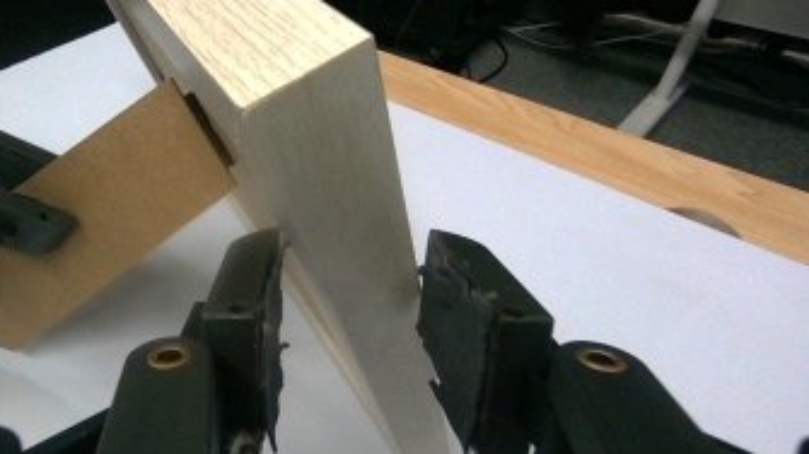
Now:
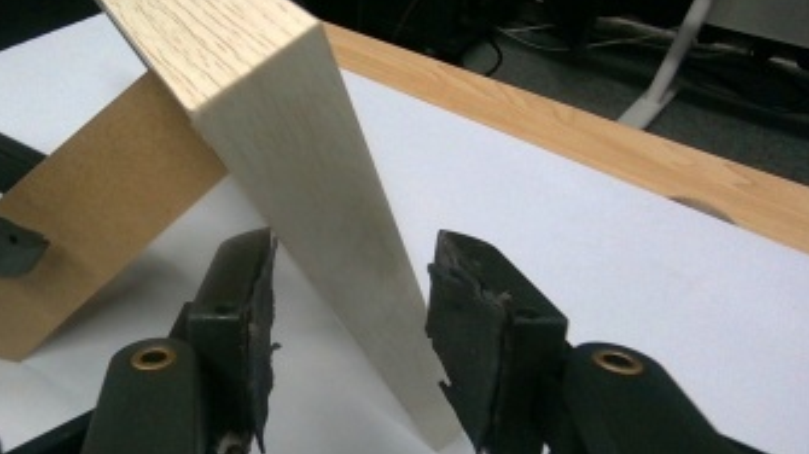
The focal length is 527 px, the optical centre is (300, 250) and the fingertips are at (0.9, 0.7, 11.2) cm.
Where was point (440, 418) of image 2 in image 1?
[425, 451]
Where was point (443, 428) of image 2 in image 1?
out of view
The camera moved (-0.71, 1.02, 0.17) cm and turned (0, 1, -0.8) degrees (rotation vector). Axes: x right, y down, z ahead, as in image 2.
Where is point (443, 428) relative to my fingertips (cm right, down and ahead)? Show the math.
In image 1: out of view, so can't triangulate
Estimated depth ≈ 20.3 cm
Right of the camera = (x - centre x) · depth / focal length = (443 - 300) · 20.3 / 527 = 5.5 cm
Down from the camera = (y - centre y) · depth / focal length = (428 - 250) · 20.3 / 527 = 6.9 cm
From the fingertips = (right, down, depth) - fingertips = (5.5, 6.9, 20.3) - (0.9, 0.7, 11.2) = (4.6, 6.2, 9.1) cm
If I closed now, would that point be between the fingertips? no
